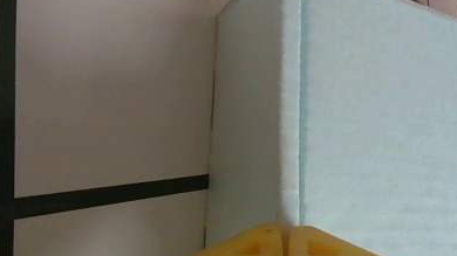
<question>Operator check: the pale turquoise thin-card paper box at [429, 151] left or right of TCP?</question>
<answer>right</answer>
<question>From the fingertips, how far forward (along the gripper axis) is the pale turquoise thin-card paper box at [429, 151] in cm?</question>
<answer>approximately 3.9 centimetres</answer>
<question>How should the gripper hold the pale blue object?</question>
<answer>Gently, without crushing its sides.</answer>
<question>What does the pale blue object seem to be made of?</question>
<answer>It seems to be made of card or a similar paper-like material.</answer>
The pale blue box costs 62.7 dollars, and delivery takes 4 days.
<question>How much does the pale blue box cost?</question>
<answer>The pale blue box costs 62.7 dollars.</answer>
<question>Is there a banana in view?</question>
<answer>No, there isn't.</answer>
